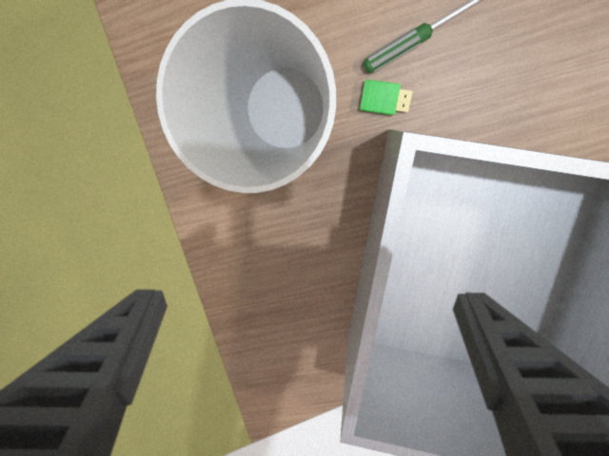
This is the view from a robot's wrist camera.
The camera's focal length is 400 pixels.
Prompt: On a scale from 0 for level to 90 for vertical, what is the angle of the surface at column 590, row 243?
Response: 90 deg

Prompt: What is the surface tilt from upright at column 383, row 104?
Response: 90 deg

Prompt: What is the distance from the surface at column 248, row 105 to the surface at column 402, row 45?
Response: 11.5 centimetres

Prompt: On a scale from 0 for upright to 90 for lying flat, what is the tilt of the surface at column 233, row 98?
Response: 7 deg

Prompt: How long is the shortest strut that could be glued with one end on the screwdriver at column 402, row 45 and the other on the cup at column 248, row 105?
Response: 3.0 centimetres

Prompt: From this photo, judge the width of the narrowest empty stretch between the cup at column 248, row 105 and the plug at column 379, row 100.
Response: 2.2 centimetres

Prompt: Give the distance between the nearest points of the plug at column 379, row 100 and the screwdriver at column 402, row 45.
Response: 0.5 centimetres

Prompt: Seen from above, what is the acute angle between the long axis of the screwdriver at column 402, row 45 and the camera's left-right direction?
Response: 30 deg

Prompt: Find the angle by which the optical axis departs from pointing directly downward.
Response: 17 deg

